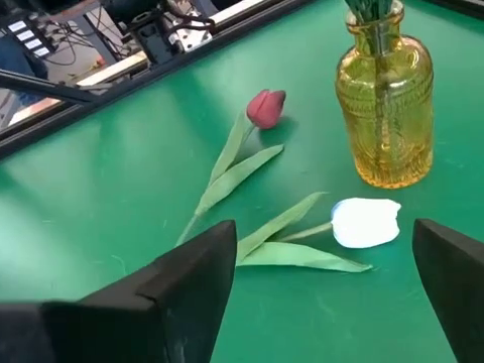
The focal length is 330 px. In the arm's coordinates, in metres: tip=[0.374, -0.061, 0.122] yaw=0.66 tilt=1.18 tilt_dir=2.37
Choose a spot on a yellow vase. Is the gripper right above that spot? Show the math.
Yellow vase: pixel (385, 69)
Going straight down, the gripper lands at: (372, 353)
Offset right in the picture ≈ 0.045 m
Offset up in the picture ≈ 0.123 m
Picture right, in the arm's axes = (cos(yaw), sin(yaw)) = (cos(0.66), sin(0.66)) = (0.790, 0.613)
Picture up, in the arm's axes = (-sin(yaw), cos(yaw)) = (-0.613, 0.790)
Move = offset right × picture right + offset up × picture up = 0.045 × (0.790, 0.613) + 0.123 × (-0.613, 0.790) = (-0.040, 0.125) m
Goal = tip + move = (0.374, -0.061) + (-0.040, 0.125) = (0.334, 0.064) m
Length of the move = √((-0.040)² + 0.125²) = 0.131 m
Lined up (within 0.02 m)? 0.131 ≥ 0.02, so no
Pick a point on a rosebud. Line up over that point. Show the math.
Rosebud: pixel (264, 110)
Going straight down, the gripper lands at: (372, 353)
Offset right in the picture ≈ -0.065 m
Offset up in the picture ≈ 0.228 m
Picture right, in the arm's axes = (cos(yaw), sin(yaw)) = (cos(0.66), sin(0.66)) = (0.790, 0.613)
Picture up, in the arm's axes = (-sin(yaw), cos(yaw)) = (-0.613, 0.790)
Move = offset right × picture right + offset up × picture up = -0.065 × (0.790, 0.613) + 0.228 × (-0.613, 0.790) = (-0.191, 0.140) m
Goal = tip + move = (0.374, -0.061) + (-0.191, 0.140) = (0.183, 0.079) m
Length of the move = √((-0.191)² + 0.140²) = 0.237 m
Lined up already (within 0.02 m)? 0.237 ≥ 0.02, so no
